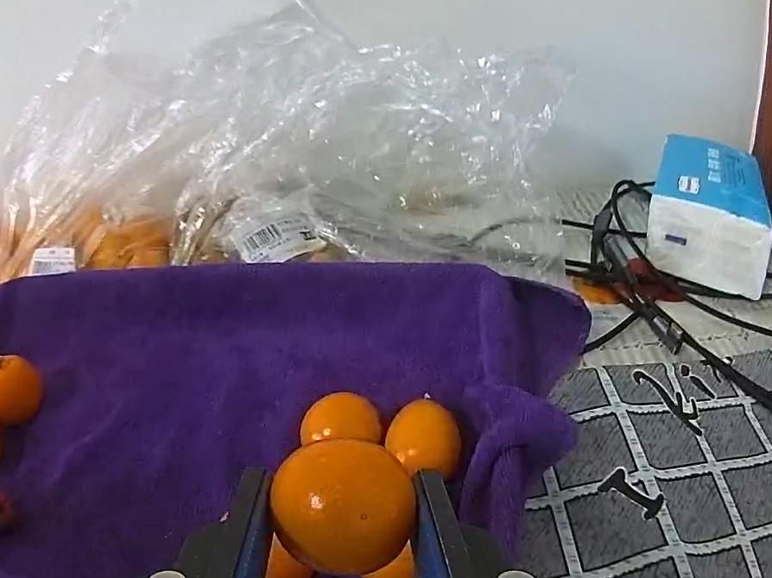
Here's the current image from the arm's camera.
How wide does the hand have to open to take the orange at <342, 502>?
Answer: 0.029 m
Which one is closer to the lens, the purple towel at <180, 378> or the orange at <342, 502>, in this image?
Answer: The orange
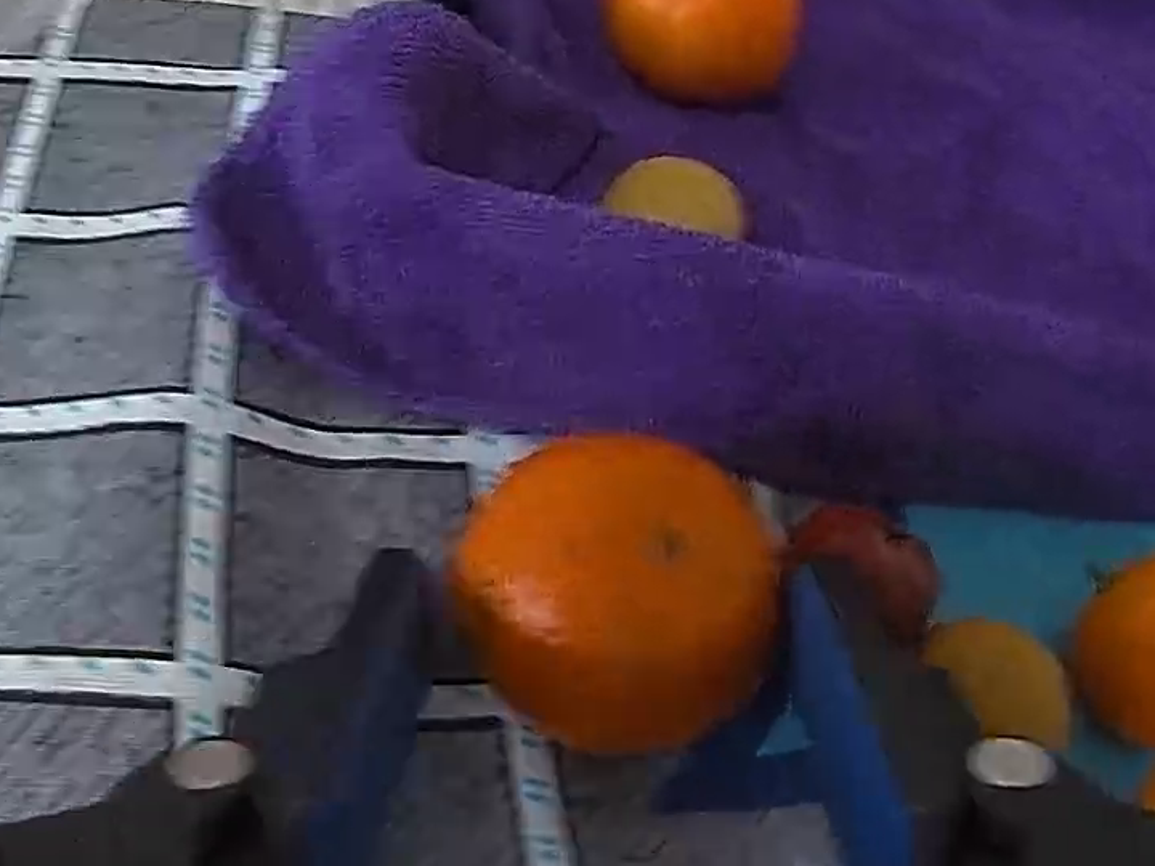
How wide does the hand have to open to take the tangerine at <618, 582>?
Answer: 0.037 m
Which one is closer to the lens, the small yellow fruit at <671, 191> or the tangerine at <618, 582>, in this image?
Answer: The tangerine
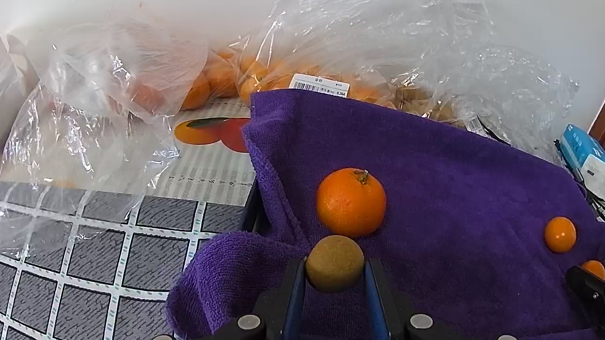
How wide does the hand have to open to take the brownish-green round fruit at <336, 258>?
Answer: 0.023 m
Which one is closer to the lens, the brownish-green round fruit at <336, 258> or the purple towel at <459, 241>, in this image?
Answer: The brownish-green round fruit
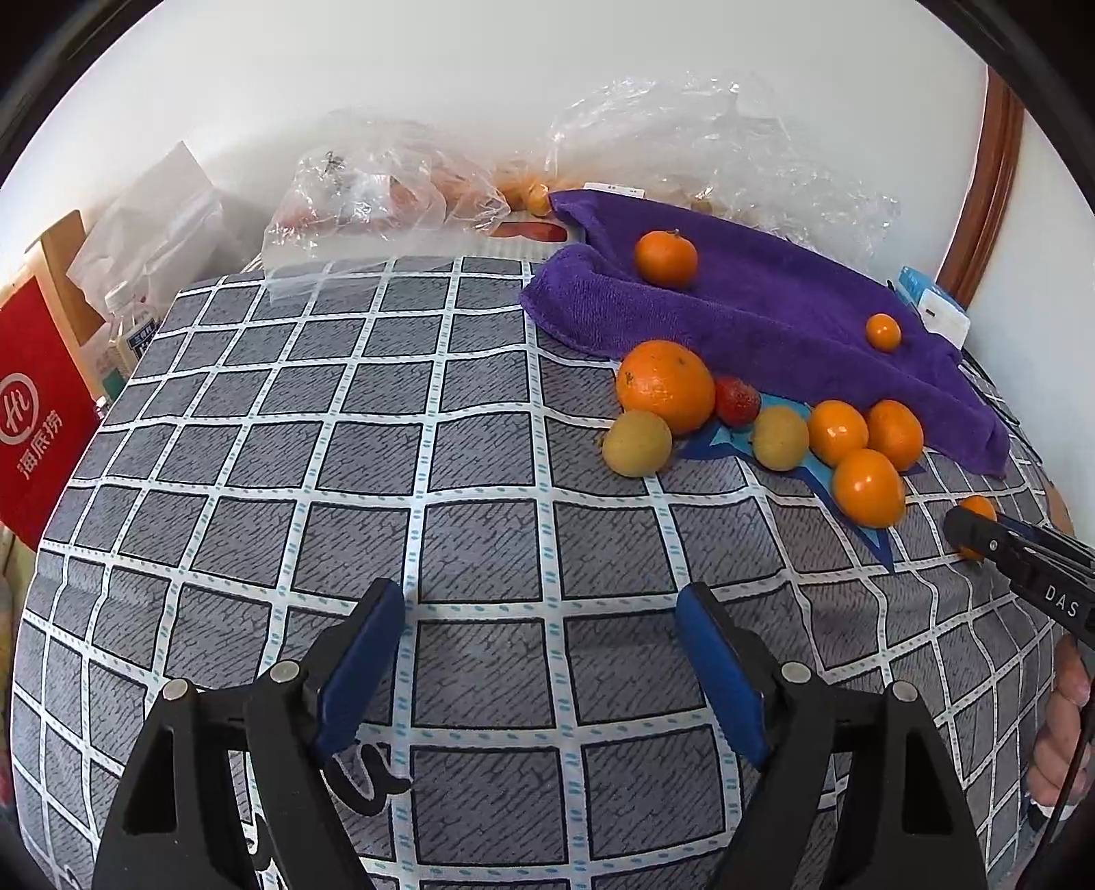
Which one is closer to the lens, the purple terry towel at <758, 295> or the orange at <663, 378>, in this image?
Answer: The orange
